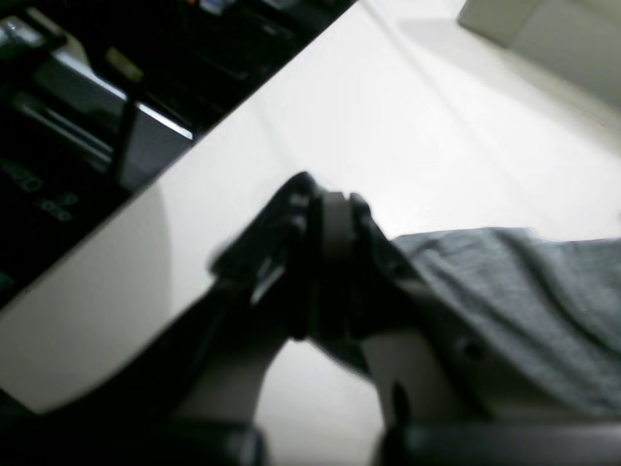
1. Find the depth of the point at (575, 90). Measure in cm.
About 63.1 cm.
2. distance camera the point at (593, 239)
Measure in cm.
About 44.8 cm.
3. At what distance from the camera does the point at (244, 211) appear? Measure in cm.
About 36.0 cm.
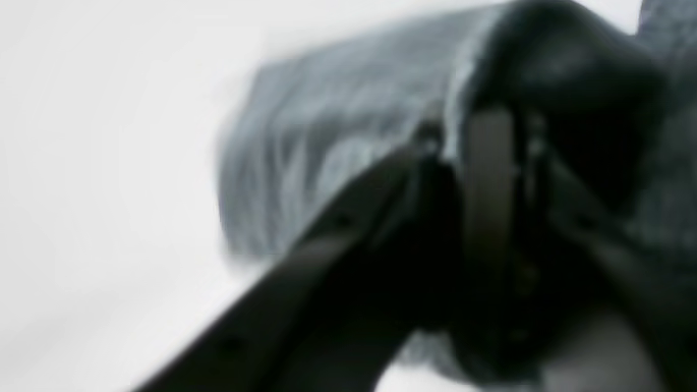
4. Find the depth of the point at (2, 115). Measure in cm.
About 31.8 cm.
5. distance camera the point at (680, 348)
Measure in cm.
About 5.7 cm.
6. At what distance from the camera does the point at (404, 389) appear? Measure in cm.
About 17.7 cm.
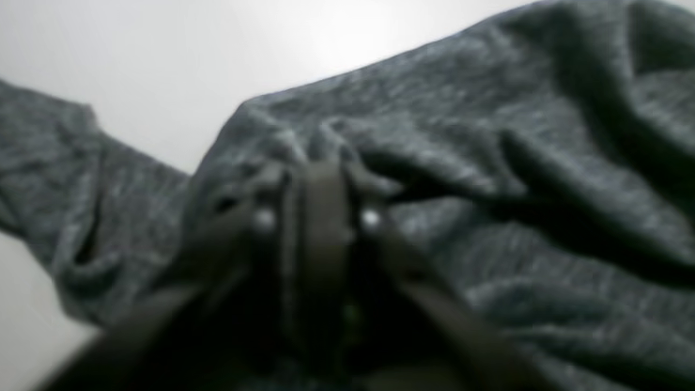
7. Find the depth of the point at (563, 174). Measure in cm.
About 16.2 cm.
8. distance camera the point at (622, 359)
Measure in cm.
About 15.1 cm.
9. At what distance from the camera does the point at (555, 60) appear? Measure in cm.
About 18.0 cm.
